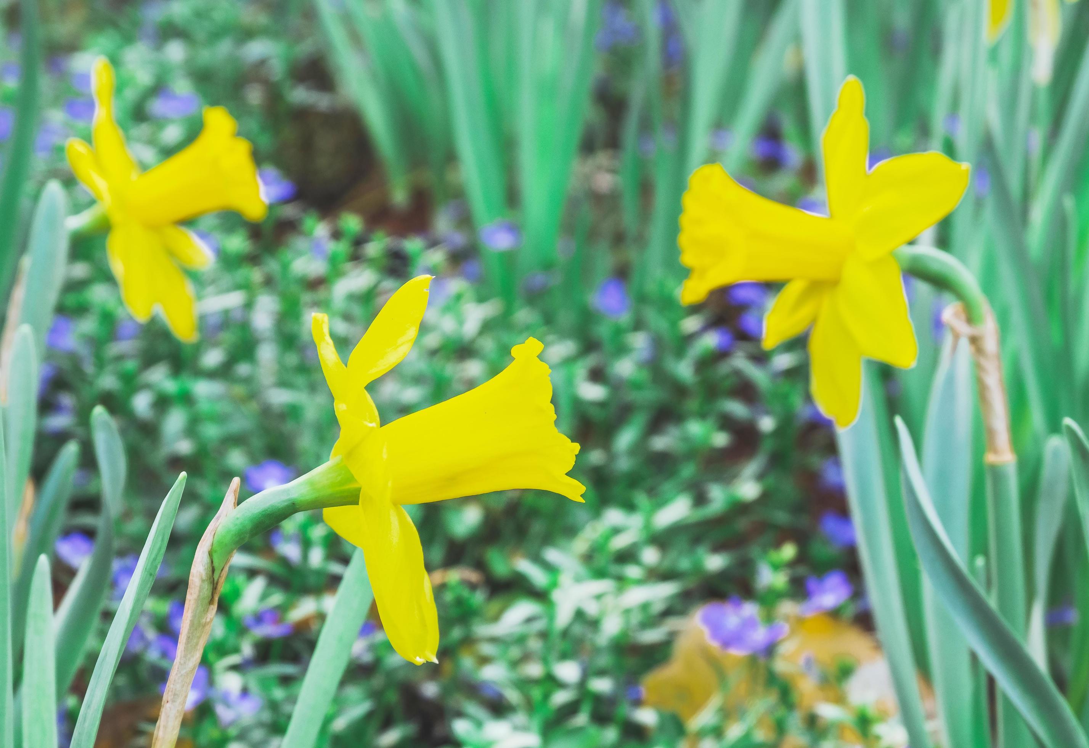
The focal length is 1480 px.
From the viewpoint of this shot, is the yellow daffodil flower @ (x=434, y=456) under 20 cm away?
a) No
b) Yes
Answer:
a) No
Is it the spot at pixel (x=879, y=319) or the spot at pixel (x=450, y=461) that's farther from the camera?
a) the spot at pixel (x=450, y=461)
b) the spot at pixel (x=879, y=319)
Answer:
b) the spot at pixel (x=879, y=319)
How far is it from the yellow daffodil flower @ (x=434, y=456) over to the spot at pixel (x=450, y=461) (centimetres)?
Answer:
0.3 cm
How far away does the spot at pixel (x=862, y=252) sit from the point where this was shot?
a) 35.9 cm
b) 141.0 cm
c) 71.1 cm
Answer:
a) 35.9 cm
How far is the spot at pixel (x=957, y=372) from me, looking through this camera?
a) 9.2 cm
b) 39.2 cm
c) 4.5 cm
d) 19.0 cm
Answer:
b) 39.2 cm
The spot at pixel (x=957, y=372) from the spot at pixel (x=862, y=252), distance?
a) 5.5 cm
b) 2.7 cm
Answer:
a) 5.5 cm
